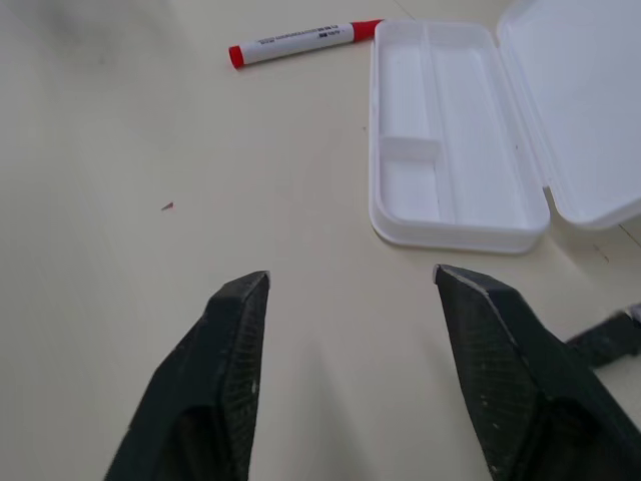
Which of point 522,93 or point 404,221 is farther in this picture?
point 522,93

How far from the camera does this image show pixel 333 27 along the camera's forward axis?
1.003 feet

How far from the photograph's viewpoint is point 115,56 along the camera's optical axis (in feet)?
1.02

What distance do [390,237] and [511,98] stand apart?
149 millimetres

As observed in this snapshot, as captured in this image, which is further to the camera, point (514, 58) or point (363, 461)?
point (514, 58)

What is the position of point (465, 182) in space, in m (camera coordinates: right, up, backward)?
(0.089, 0.035, -0.233)

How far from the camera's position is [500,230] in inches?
7.74

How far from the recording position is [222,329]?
2.71 inches

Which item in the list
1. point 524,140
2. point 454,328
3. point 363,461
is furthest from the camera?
point 524,140

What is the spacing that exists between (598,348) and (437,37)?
0.878 feet

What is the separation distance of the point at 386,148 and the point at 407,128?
30 mm

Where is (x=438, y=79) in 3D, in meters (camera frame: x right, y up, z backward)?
(0.092, 0.121, -0.292)

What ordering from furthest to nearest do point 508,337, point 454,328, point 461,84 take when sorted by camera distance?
point 461,84 → point 454,328 → point 508,337

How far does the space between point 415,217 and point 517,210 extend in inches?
2.38

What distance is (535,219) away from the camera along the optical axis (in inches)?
8.41

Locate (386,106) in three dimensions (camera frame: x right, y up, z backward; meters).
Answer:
(0.048, 0.093, -0.269)

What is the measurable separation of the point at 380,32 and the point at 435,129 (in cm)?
10.5

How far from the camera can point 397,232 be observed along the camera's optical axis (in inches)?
8.01

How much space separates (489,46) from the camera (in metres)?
0.31

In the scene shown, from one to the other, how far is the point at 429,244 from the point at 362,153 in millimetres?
75

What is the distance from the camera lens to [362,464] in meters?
0.14

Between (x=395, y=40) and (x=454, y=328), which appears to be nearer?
(x=454, y=328)

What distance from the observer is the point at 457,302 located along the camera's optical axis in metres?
0.09
